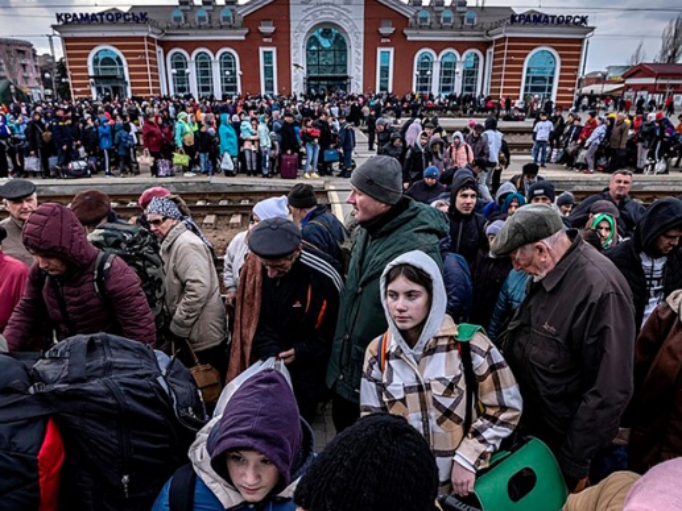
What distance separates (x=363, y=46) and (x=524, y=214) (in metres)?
40.5

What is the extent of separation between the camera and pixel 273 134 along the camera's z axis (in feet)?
43.4

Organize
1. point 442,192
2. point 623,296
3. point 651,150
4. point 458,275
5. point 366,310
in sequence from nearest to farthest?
1. point 623,296
2. point 366,310
3. point 458,275
4. point 442,192
5. point 651,150

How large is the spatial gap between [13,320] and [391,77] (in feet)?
133

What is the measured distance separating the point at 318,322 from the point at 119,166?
13.6 meters

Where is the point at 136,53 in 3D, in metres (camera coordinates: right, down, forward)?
(-16.04, -15.87, 35.16)

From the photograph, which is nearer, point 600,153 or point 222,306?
point 222,306

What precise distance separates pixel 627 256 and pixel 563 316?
1560 mm

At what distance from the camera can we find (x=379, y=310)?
9.37 ft

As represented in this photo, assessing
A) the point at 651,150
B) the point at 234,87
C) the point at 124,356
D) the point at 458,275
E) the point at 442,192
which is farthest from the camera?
the point at 234,87

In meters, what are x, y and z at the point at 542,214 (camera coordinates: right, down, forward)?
(1.06, -0.22, 2.43)

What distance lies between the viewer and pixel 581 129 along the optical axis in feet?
51.0

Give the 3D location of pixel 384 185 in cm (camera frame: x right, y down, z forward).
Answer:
(27, -44, 286)

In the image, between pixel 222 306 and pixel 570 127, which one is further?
pixel 570 127

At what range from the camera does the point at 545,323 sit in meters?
2.47

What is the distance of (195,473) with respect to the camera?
72.9 inches

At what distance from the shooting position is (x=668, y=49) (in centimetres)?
6105

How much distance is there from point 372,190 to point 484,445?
1572mm

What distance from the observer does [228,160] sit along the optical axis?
515 inches

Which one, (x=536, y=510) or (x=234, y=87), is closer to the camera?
(x=536, y=510)

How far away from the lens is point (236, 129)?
1336 cm

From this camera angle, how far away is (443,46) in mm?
39203

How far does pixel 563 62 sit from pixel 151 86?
33488mm
